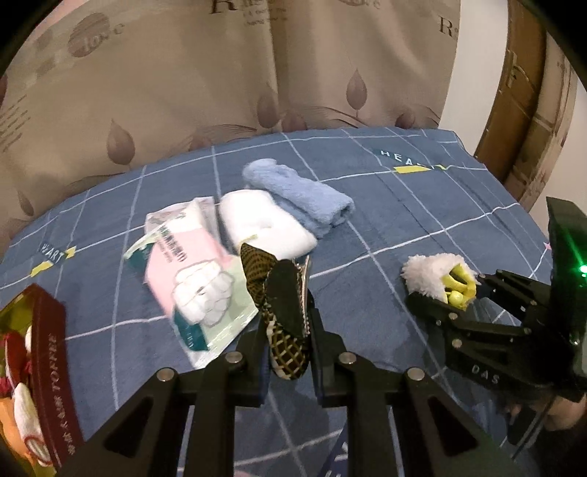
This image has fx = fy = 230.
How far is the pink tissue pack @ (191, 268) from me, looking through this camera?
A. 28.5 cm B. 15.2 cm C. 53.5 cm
B
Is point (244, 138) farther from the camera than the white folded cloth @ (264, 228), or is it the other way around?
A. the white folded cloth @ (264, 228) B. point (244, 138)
B
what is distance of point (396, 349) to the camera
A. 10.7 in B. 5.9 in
B
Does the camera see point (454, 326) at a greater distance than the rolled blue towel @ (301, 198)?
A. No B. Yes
A
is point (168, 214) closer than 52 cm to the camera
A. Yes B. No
A
